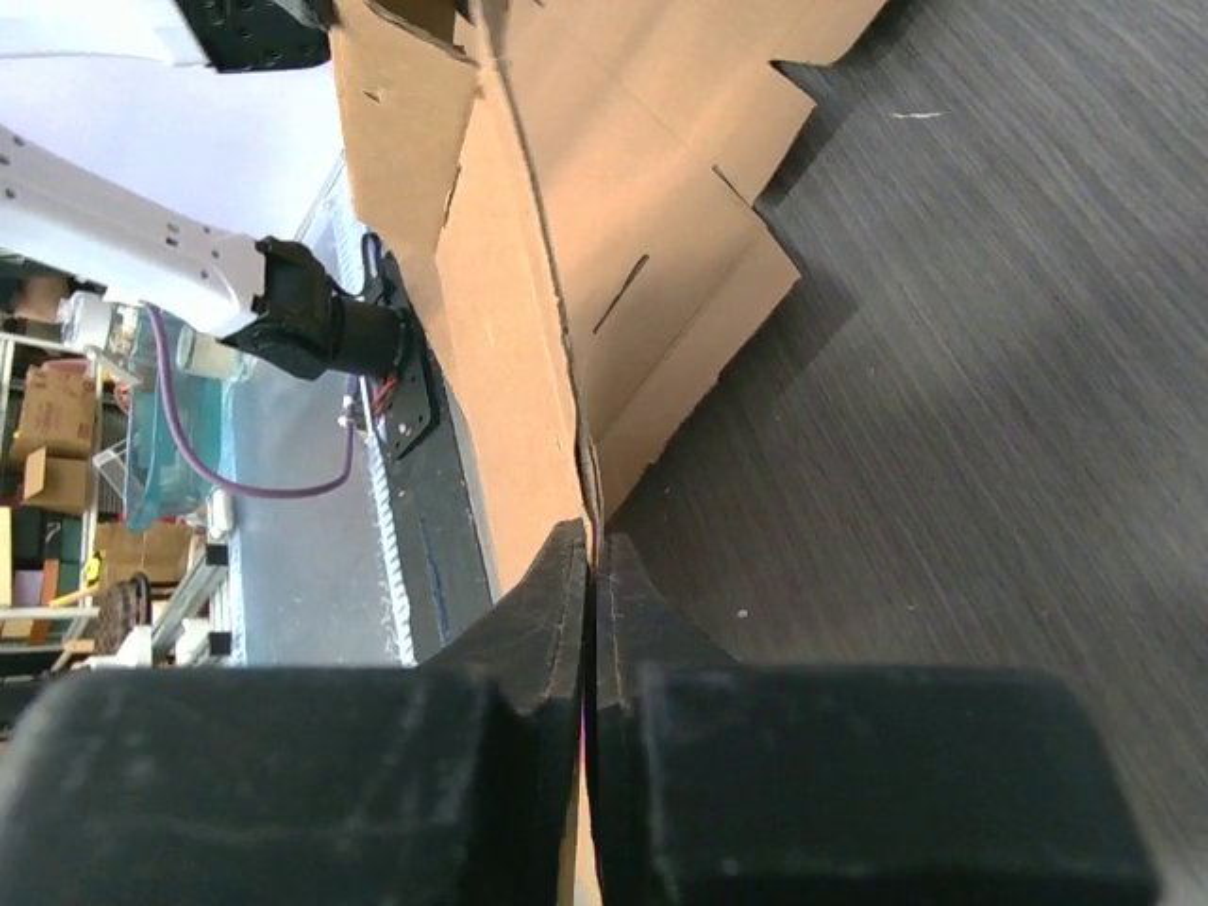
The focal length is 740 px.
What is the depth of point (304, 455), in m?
0.78
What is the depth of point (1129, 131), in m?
0.26
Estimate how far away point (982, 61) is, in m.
0.30
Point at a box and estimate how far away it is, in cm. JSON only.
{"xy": [57, 423], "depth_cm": 435.6}
